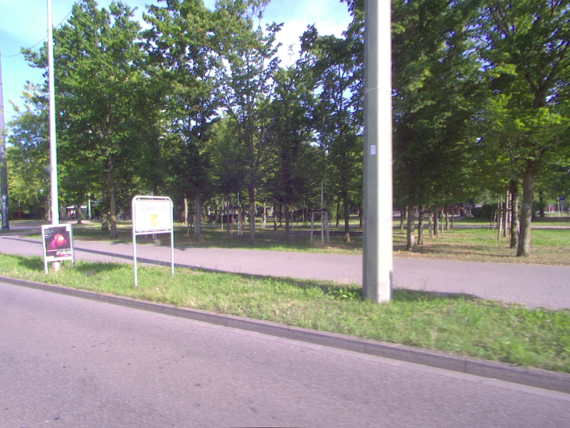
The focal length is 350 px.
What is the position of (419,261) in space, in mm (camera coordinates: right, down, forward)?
(3367, 1164, 8975)

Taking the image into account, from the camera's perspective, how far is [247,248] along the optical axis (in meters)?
12.2

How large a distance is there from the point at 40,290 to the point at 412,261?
875 centimetres

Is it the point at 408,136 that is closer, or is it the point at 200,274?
the point at 200,274

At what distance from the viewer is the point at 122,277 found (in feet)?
24.4

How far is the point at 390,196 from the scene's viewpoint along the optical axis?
5495 mm

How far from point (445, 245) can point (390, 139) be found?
31.5ft

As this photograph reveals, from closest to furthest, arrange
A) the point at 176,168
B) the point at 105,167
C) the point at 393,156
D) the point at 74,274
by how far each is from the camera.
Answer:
the point at 393,156 → the point at 74,274 → the point at 176,168 → the point at 105,167

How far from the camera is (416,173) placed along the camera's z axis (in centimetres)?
1033

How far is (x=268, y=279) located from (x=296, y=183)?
33.1 feet

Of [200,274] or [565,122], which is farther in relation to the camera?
[565,122]

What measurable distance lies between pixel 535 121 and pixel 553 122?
324mm

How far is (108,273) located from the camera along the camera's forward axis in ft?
26.3

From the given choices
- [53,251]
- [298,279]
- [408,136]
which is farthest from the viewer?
[408,136]

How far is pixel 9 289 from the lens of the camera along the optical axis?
23.8 feet

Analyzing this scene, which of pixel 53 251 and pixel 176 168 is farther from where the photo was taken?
pixel 176 168

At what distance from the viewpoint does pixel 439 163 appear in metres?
10.0

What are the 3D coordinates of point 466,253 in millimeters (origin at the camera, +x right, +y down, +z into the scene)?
(5368, 1132, 10701)

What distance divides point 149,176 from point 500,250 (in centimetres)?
1480

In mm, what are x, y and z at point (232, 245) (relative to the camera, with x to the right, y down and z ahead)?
(-2020, 1155, 13381)

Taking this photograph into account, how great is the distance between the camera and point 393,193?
18.3 feet

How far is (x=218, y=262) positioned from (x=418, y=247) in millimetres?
7258

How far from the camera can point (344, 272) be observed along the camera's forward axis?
785 cm
